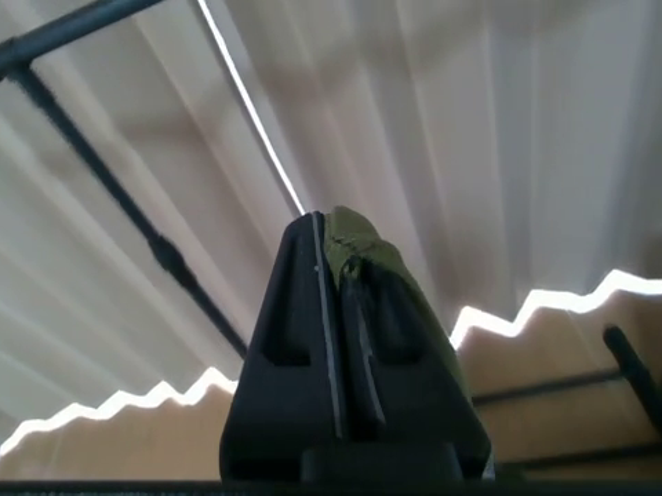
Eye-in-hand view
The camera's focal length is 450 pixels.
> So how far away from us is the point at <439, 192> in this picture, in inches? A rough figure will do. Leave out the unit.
37
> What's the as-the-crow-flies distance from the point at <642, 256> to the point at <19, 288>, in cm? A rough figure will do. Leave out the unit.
148
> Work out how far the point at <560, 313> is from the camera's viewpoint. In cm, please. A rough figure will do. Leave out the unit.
124
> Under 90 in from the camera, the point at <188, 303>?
Yes
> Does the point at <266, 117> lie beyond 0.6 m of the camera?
Yes
